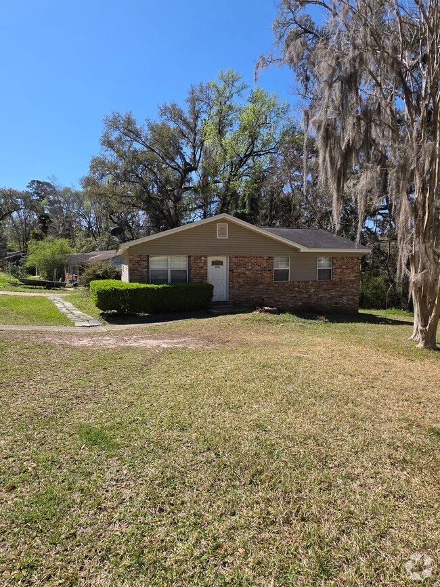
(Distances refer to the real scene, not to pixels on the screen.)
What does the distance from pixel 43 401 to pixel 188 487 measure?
2.54 metres

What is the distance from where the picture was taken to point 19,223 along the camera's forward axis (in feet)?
187

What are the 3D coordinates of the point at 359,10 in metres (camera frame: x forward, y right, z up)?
(8.05, 3.33, 6.73)

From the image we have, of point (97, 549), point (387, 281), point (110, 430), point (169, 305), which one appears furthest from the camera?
point (387, 281)

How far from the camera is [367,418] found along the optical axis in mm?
4137

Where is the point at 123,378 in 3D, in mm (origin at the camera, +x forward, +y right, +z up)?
(5324, -1517, -1342)

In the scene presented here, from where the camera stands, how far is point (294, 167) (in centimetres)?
2230

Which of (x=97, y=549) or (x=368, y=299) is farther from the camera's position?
(x=368, y=299)

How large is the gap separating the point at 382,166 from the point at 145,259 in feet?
28.8

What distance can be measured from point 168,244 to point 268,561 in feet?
40.7

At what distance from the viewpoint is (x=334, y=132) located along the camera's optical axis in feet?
29.2

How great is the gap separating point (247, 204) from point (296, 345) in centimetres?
1891

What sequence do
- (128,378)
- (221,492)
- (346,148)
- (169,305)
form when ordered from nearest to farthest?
(221,492) < (128,378) < (346,148) < (169,305)

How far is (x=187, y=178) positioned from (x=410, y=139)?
74.4ft

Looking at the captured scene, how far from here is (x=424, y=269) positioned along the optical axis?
26.8 feet

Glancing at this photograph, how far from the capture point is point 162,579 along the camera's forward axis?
6.50ft

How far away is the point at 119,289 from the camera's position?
1191 cm

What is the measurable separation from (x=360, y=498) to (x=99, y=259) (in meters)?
24.9

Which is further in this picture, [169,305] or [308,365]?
[169,305]

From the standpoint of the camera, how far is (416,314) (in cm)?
927

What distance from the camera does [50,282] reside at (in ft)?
85.9

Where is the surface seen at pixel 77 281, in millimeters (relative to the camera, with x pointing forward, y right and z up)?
(27266, -11479, 982)
